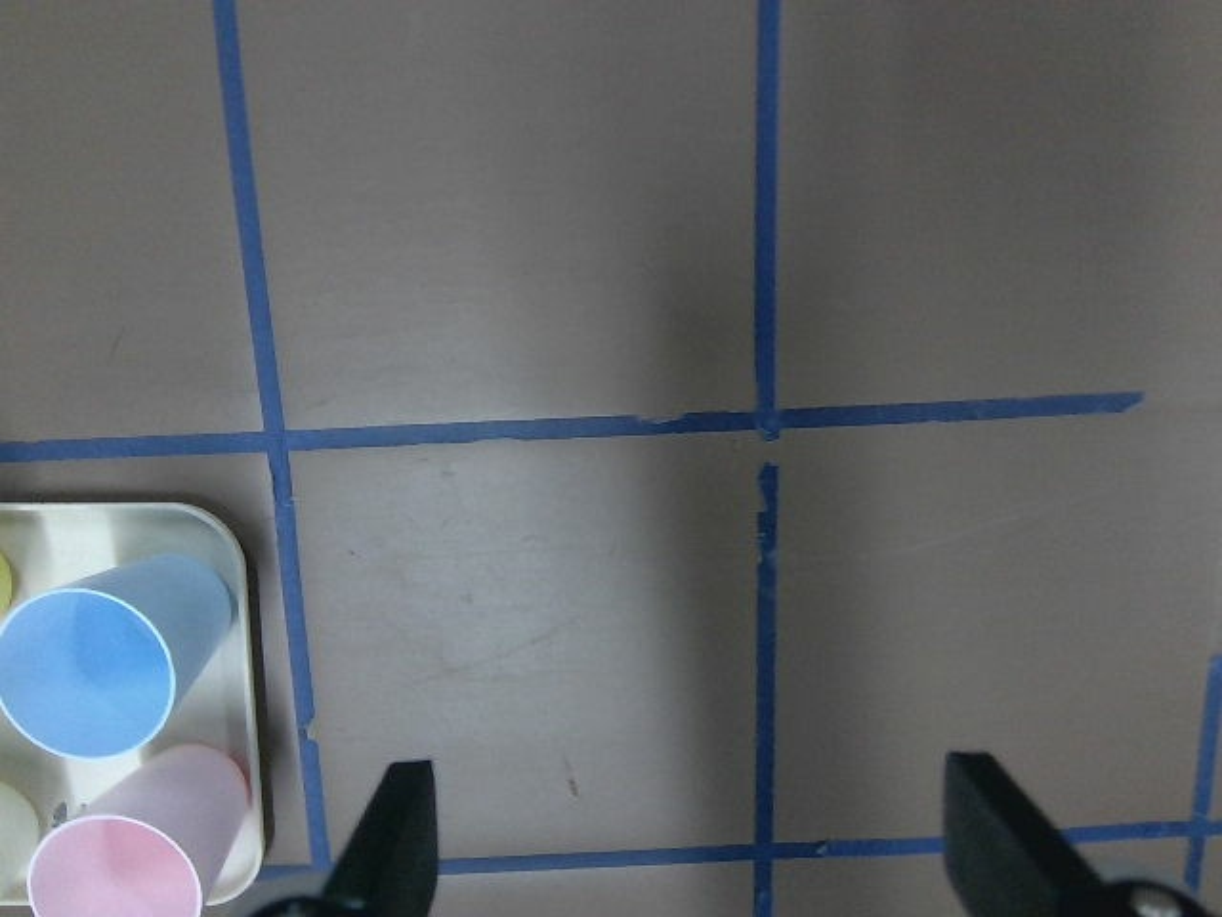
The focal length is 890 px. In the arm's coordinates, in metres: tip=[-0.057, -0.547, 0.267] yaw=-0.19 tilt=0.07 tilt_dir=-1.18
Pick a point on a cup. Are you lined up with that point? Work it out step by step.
Cup: at (104, 650)
Going straight down, the gripper lands at: (623, 480)
Gap right in the picture ~ -0.254 m
Gap up in the picture ~ -0.071 m
Picture right, in the arm's axes = (cos(yaw), sin(yaw)) = (cos(-0.19), sin(-0.19)) = (0.982, -0.189)
Picture up, in the arm's axes = (-sin(yaw), cos(yaw)) = (0.189, 0.982)
Move = gap right * picture right + gap up * picture up = -0.254 * (0.982, -0.189) + (-0.071) * (0.189, 0.982) = (-0.263, -0.022) m
Goal = tip + move = (-0.057, -0.547) + (-0.263, -0.022) = (-0.320, -0.569) m
Distance to move = sqrt((-0.263)**2 + (-0.022)**2) = 0.264 m
Lined up (within 0.02 m)? 0.264 >= 0.02, so no
